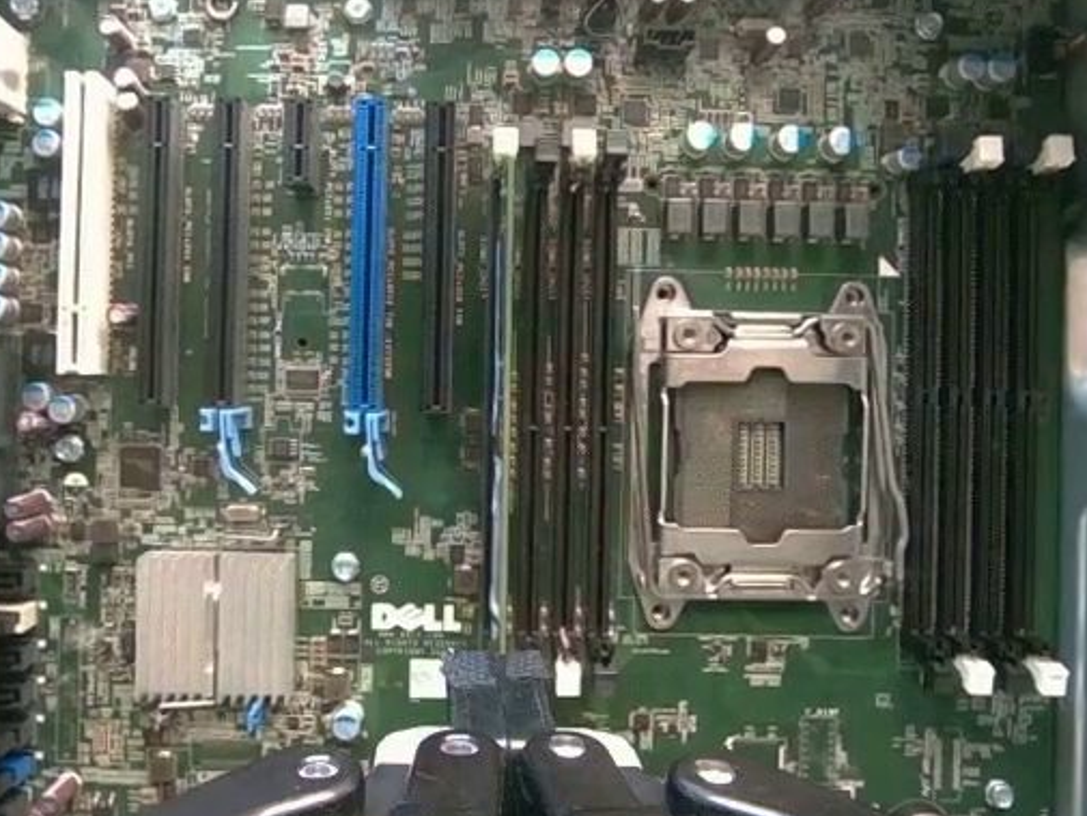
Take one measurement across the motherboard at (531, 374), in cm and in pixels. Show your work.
True size ~ 30.7 cm
Edges: (23, 369), (1056, 381)
Apparent size = sqrt((1056 - 23)**2 + (381 - 369)**2) = 1033 px
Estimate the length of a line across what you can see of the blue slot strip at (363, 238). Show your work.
True size ~ 10.9 cm
Edges: (358, 98), (373, 481)
Apparent size = sqrt((373 - 358)**2 + (481 - 98)**2) = 383 px
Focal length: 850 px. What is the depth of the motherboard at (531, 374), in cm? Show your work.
Distance = focal length * true size / apparent size = 850 * 30.7 / 1033 = 25.3 cm
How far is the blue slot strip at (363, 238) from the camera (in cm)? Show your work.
Distance = focal length * true size / apparent size = 850 * 10.9 / 383 = 24.2 cm
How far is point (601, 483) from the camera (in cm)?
24.8
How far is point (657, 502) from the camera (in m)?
0.248
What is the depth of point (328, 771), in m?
0.088
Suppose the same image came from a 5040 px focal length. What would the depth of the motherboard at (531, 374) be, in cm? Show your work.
Distance = focal length * true size / apparent size = 5040 * 30.7 / 1033 = 149.8 cm
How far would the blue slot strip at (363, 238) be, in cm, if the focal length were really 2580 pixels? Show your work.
Distance = focal length * true size / apparent size = 2580 * 10.9 / 383 = 73.4 cm
